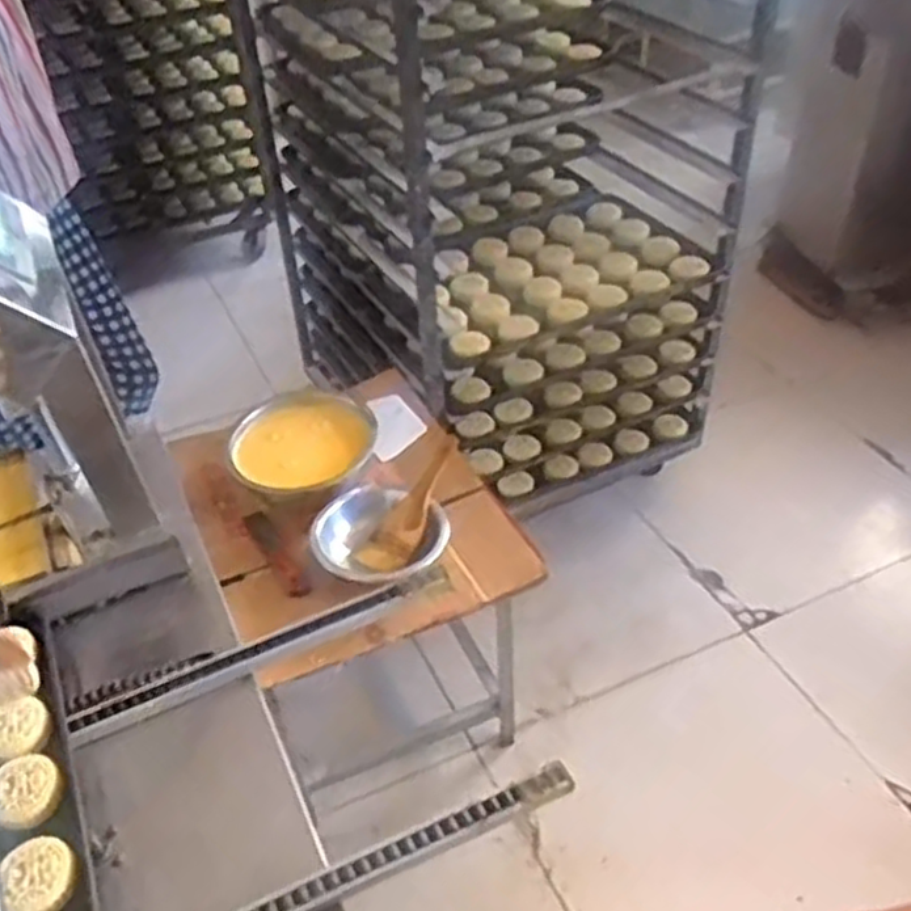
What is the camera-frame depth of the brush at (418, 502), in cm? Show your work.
Edge pixels: (456, 437), (364, 567)
Real span across the view ≈ 22.3 cm
Span in the image = sqrt((456 - 364)^2 + (567 - 437)^2) = 159 px
Focal length ≈ 920 px
Depth = focal length * real span / span in the image = 920 * 22.3 / 159 = 129.0 cm
